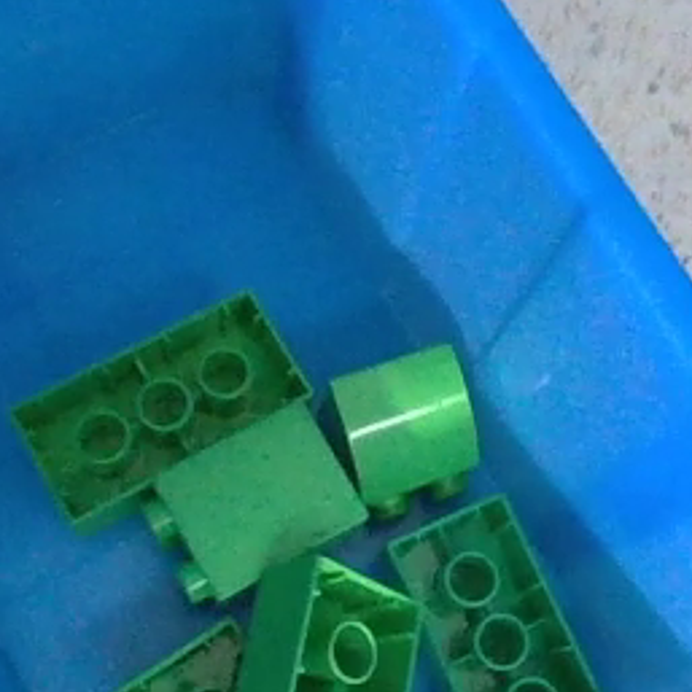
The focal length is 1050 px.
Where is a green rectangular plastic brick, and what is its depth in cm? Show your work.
Pixel: (523, 690)
Endpoints: (445, 673), (561, 617)
Size in pixels = sqrt((561 - 445)^2 + (673 - 617)^2) = 129 px
Physical size ≈ 3.0 cm
Depth = focal length * physical size / size in pixels = 1050 * 3.0 / 129 = 24.4 cm
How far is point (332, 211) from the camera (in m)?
0.288
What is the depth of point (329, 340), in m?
0.281
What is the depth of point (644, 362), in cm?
18.8
